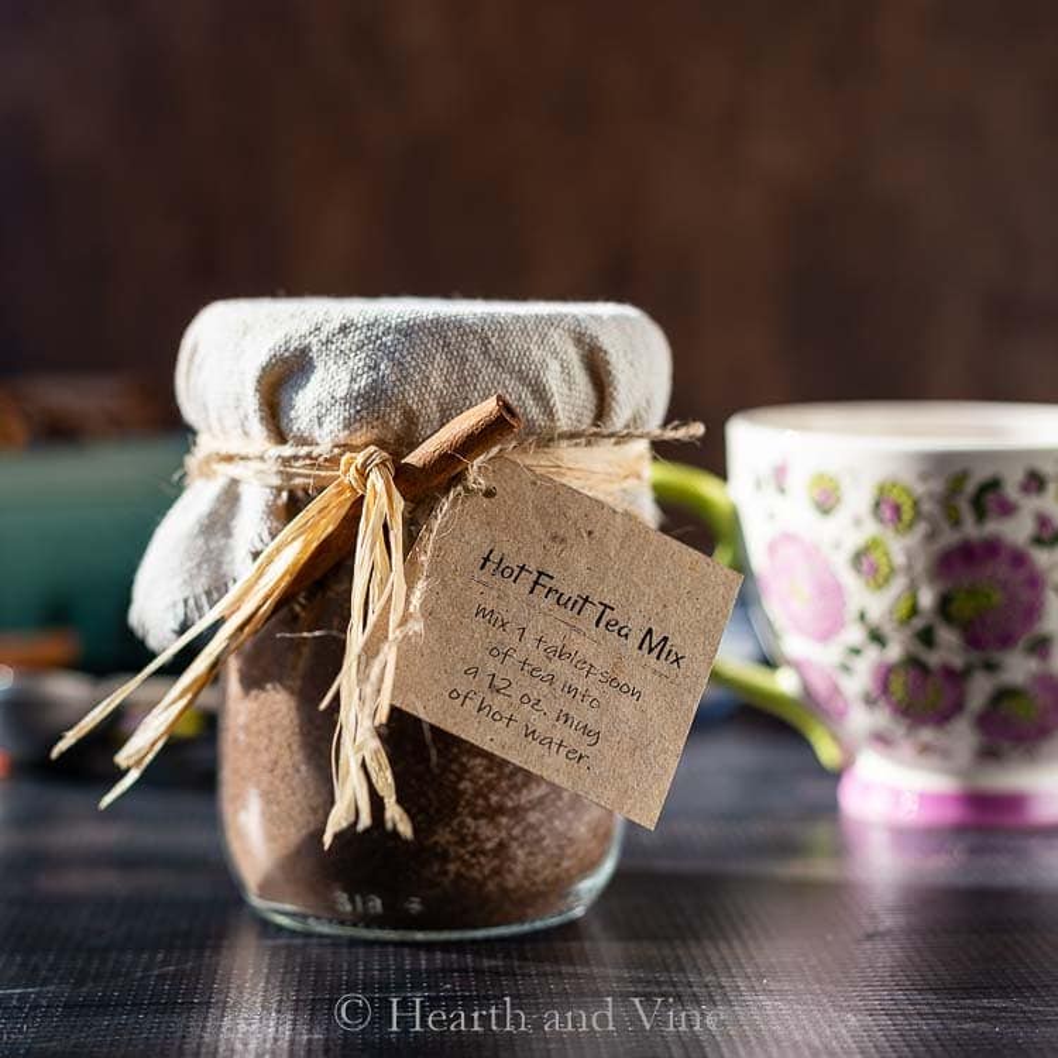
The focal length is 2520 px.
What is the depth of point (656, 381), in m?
0.48
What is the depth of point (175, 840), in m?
0.56
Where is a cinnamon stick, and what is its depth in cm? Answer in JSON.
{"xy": [422, 473], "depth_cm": 45.5}
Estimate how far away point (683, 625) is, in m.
0.47
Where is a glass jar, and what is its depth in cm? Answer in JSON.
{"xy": [440, 786], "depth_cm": 47.0}
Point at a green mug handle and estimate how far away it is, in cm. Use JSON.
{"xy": [725, 550], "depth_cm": 59.5}
